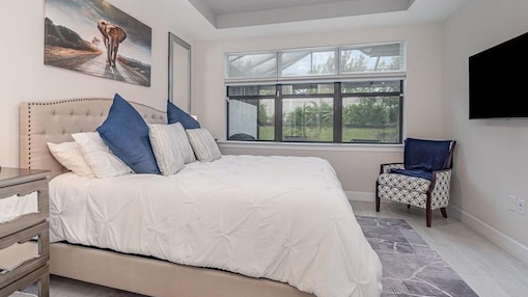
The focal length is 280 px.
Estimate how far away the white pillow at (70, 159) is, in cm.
207.0
